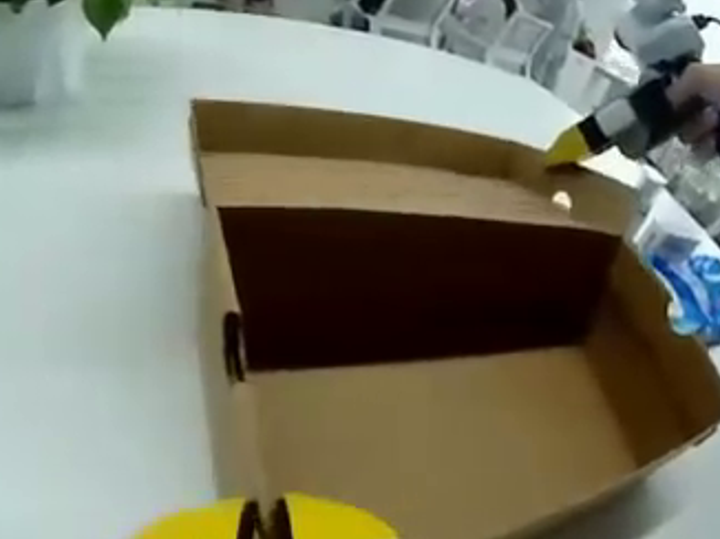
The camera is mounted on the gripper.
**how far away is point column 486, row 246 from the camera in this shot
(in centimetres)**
It's about 25.3 centimetres away.

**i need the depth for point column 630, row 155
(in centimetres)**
Around 31.9 centimetres.

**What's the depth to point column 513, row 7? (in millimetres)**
Depth: 2703 millimetres.

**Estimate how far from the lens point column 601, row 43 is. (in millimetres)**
It's roughly 4616 millimetres from the lens.

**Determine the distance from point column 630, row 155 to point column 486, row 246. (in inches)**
7.1 inches

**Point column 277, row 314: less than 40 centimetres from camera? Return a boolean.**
True

